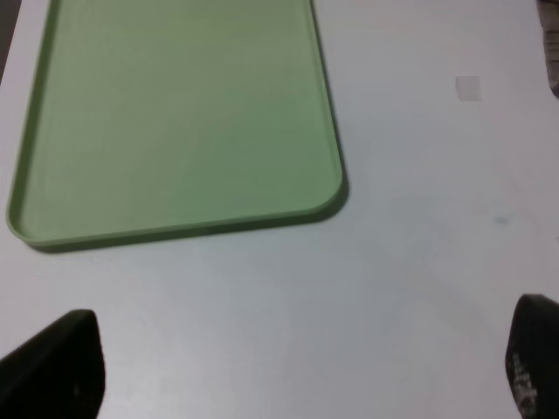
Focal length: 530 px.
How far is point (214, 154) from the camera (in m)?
0.42
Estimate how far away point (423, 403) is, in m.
0.32
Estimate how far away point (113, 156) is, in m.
0.43
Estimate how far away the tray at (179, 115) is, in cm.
43.5
